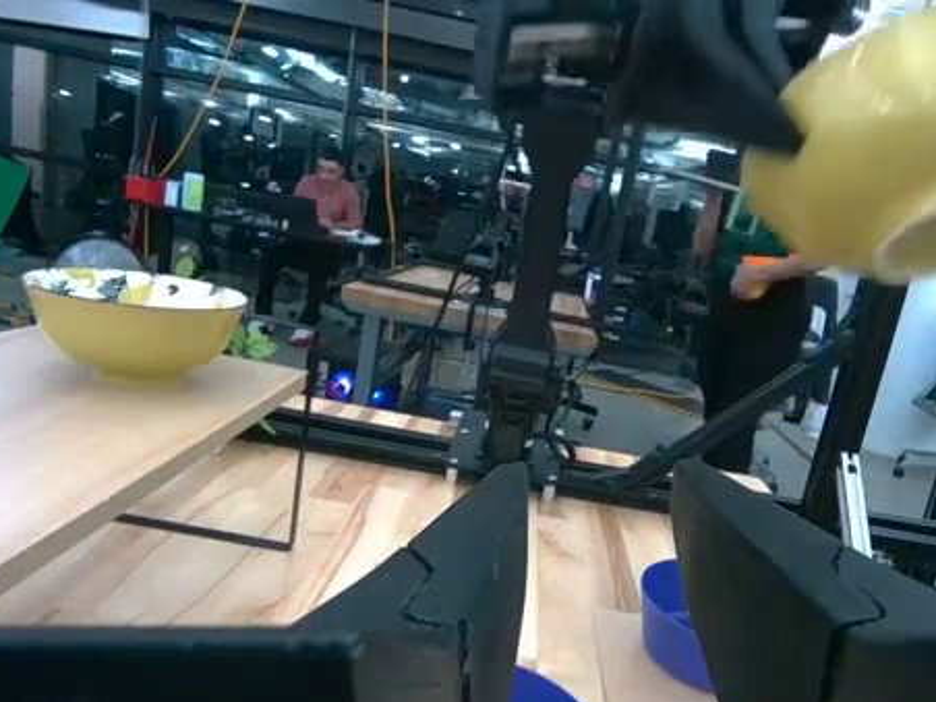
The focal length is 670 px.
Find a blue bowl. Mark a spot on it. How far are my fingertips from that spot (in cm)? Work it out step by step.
Where the fingertips would meet: at (607, 497), depth ≈ 11.0 cm
Blue bowl: at (671, 642), depth ≈ 47.7 cm
Ahead = object depth - fingertip depth = 47.7 - 11.0 = 36.7 cm
Right of the fingertips ≈ 8.1 cm
Down from the fingertips ≈ 16.9 cm
Distance = √(ahead² + right² + down²) = √(36.7² + 8.1² + 16.9²) = 41.2 cm
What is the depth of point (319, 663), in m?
0.035
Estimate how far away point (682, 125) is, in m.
0.277
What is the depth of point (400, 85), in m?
3.842
